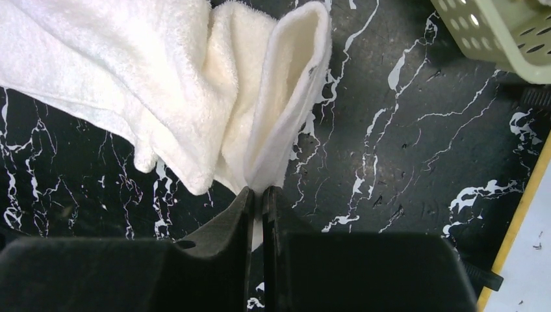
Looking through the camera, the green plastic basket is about 7.3 inches away.
